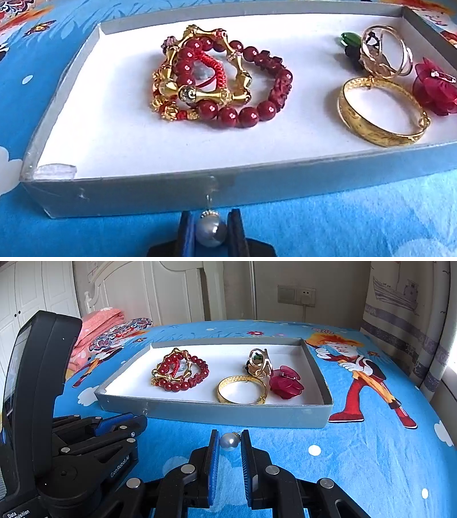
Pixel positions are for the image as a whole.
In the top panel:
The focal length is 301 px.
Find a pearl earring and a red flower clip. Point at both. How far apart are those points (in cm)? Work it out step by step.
Pearl earring: at (211, 232), depth ≈ 12.0 cm
Red flower clip: at (438, 87), depth ≈ 15.2 cm
Gap in the image plane ≈ 16.5 cm
Depth gap = 15.2 - 12.0 = 3.2 cm
Distance = √(gap in the image plane² + depth gap²) = √(16.5² + 3.2²) = 16.8 cm
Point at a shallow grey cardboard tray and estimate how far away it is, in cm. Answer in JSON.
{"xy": [123, 197], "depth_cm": 12.5}
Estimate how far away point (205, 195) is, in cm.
12.8
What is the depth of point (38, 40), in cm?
30.3
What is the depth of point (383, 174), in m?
0.128
